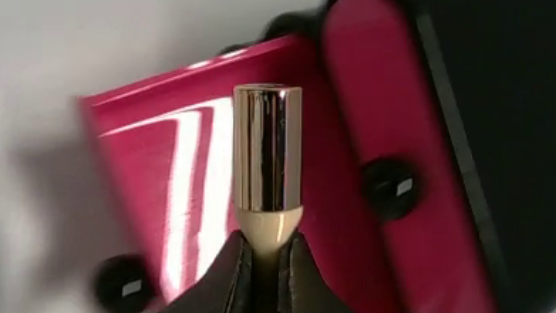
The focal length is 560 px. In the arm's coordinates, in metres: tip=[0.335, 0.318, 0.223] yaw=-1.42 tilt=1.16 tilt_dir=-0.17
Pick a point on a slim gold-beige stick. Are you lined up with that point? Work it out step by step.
Slim gold-beige stick: at (266, 154)
Where the gripper would land, going straight down: (108, 256)
Error right in the image ≈ -0.008 m (measured in the arm's xy plane; from this camera angle, the point appears right of the landing spot)
Error up in the image ≈ 0.022 m
Image right, in the arm's axes = (cos(yaw), sin(yaw)) = (cos(-1.42), sin(-1.42)) = (0.150, -0.989)
Image up, in the arm's axes = (-sin(yaw), cos(yaw)) = (0.989, 0.150)
Move = error right × image right + error up × image up = -0.008 × (0.150, -0.989) + 0.022 × (0.989, 0.150) = (0.021, 0.011) m
Goal = tip + move = (0.335, 0.318) + (0.021, 0.011) = (0.356, 0.329) m
Length of the move = √(0.021² + 0.011²) = 0.024 m
Lined up (within 0.02 m)? 0.024 ≥ 0.02, so no
